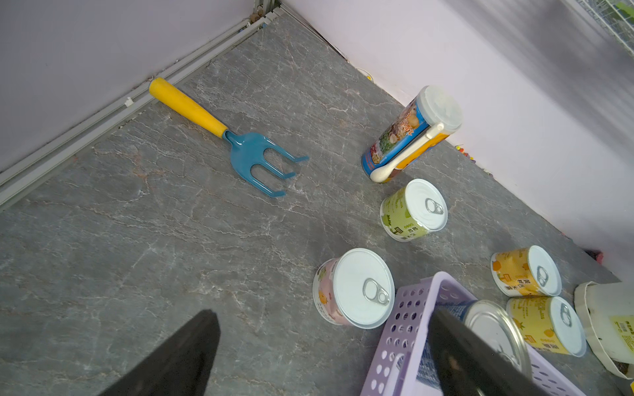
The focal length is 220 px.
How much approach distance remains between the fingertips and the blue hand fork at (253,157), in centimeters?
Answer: 23.4
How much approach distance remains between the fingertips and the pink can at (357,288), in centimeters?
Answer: 10.7
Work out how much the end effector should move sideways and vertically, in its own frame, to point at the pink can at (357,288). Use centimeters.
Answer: right by 4.0, down by 10.2
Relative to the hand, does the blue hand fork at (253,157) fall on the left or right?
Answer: left
